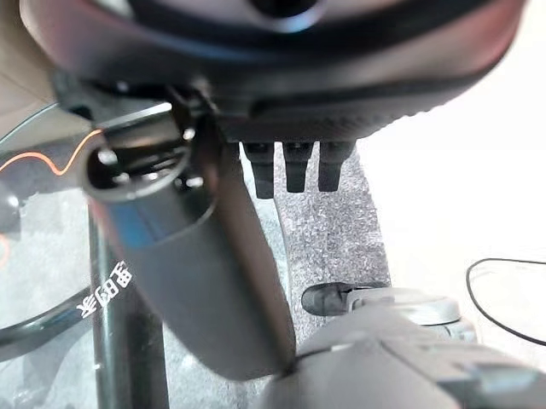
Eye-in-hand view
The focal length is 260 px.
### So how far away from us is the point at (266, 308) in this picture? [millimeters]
The depth is 81 mm.

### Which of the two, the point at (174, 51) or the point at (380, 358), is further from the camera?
The point at (380, 358) is more distant.

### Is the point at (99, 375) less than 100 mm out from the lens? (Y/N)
N

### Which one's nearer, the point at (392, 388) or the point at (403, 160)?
The nearer one is the point at (392, 388).

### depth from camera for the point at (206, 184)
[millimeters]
Roughly 61 mm from the viewpoint.

